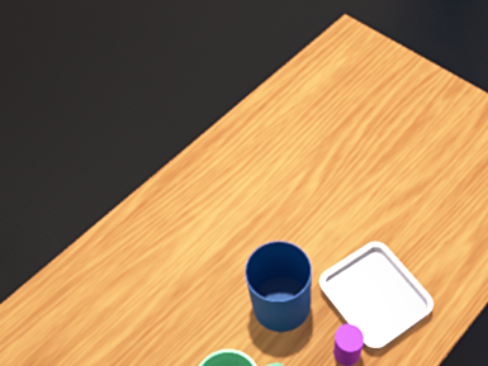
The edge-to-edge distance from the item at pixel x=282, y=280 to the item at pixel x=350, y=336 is 2.3 inches.
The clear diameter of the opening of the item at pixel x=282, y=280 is 3.5 inches.
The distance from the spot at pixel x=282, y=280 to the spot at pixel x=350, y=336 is 6.3 inches.
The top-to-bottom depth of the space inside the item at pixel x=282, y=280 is 4.6 inches.
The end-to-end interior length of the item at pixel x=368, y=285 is 5.0 inches.
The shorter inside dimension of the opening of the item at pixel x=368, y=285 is 4.3 inches.
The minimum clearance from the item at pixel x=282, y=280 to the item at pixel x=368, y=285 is 0.7 inches.
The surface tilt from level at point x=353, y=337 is 0°.
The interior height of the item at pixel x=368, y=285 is 0.7 inches.
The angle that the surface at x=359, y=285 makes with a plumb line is 90°.
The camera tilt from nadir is 34°.
